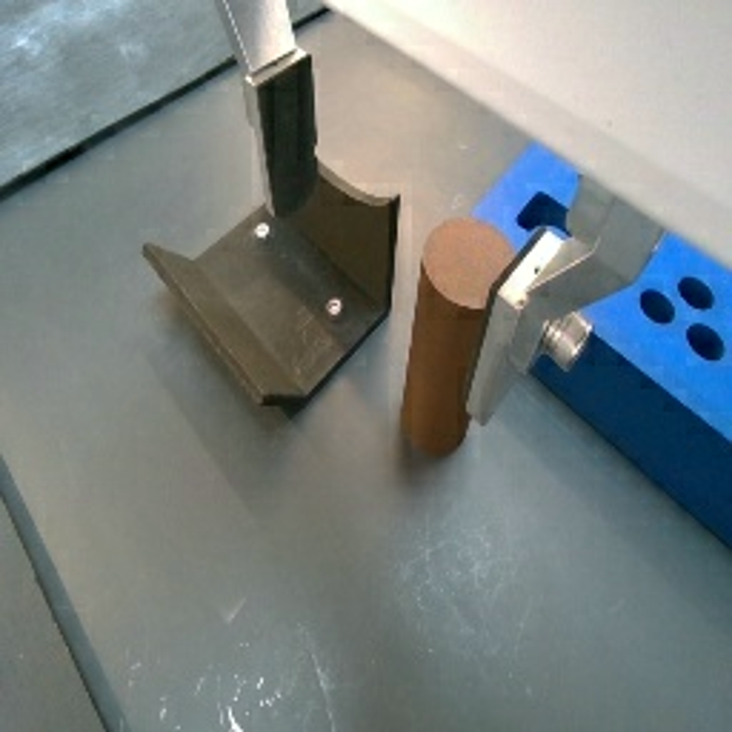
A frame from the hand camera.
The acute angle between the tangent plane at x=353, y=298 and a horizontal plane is 0 deg.
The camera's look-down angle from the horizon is 55 deg.
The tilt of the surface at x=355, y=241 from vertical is 1 deg.
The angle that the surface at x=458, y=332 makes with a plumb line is 1 deg.
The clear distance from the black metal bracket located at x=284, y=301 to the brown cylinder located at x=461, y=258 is 4.3 cm.
